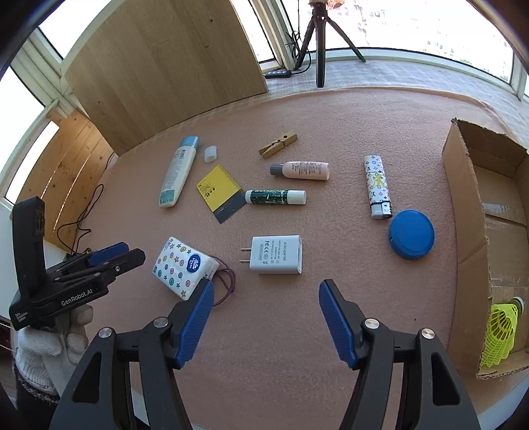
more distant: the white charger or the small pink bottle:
the small pink bottle
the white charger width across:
4.9 centimetres
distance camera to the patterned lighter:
19.2 centimetres
